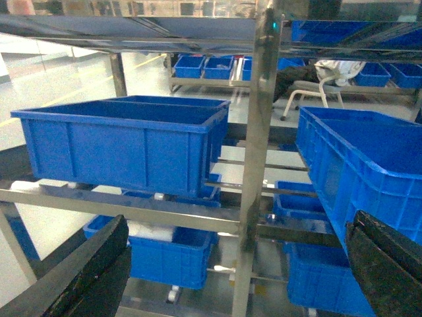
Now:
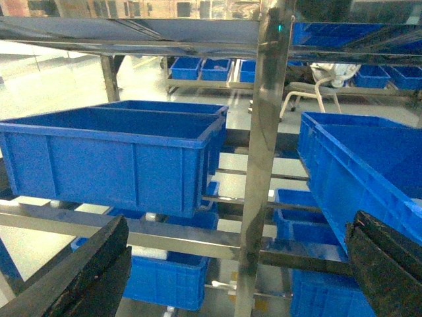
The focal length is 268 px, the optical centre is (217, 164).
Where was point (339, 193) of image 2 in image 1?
[329, 175]
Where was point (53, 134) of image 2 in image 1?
[71, 121]
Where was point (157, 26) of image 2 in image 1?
[168, 23]
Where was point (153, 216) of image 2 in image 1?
[161, 196]
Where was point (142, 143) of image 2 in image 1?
[152, 128]
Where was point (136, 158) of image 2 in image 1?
[147, 142]
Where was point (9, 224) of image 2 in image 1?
[31, 203]
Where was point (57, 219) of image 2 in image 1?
[75, 198]
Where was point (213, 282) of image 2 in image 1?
[216, 266]
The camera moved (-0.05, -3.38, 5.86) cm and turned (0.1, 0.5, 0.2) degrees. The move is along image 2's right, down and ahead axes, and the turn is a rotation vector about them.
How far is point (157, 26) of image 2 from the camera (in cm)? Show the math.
Match in image 1: (168, 23)
Lens distortion: small
With the camera's turn undone = (168, 23) rotated by (-0.1, -0.5, -0.2) degrees = (165, 24)
Disparity in x = 165 - 157 = 8 px, too small to triangulate
Depth ≈ 39.9 cm
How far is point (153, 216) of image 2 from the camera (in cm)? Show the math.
Match in image 1: (161, 196)
Lens distortion: small
With the camera's turn undone = (161, 196) rotated by (-0.1, -0.5, -0.2) degrees = (159, 197)
Disparity in y = 197 - 216 = -19 px
Pixels from centre = 197 - 164 = 33 px
Depth = (focal length * move down - pixels from centre * move ahead) / disparity = (268 * (-3.38) - 33 * 5.86) / (-19) = (-905.84 - 193.38) / (-19) = -1099.22 / (-19) = 57.9 cm
